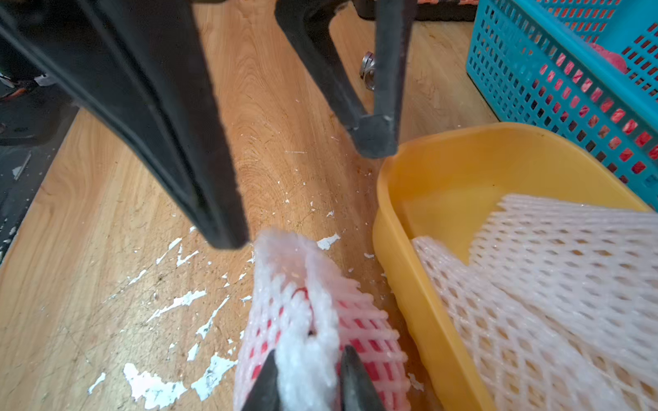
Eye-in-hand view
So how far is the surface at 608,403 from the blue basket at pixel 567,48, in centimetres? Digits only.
22
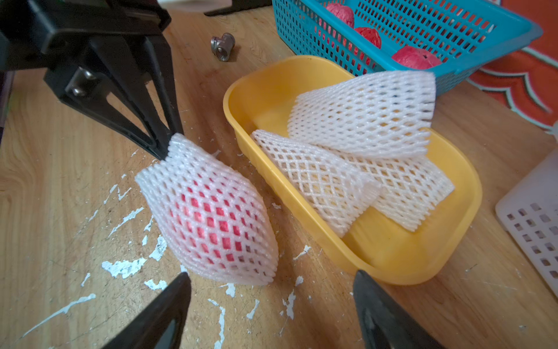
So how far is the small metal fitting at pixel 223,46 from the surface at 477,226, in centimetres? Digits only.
43
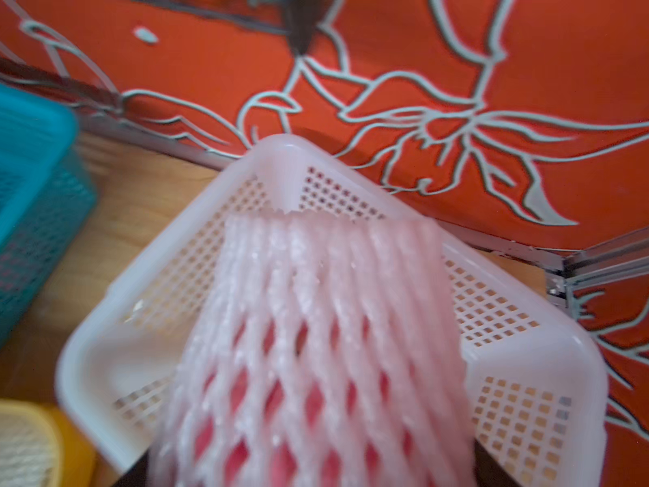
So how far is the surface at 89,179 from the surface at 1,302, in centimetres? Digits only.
14
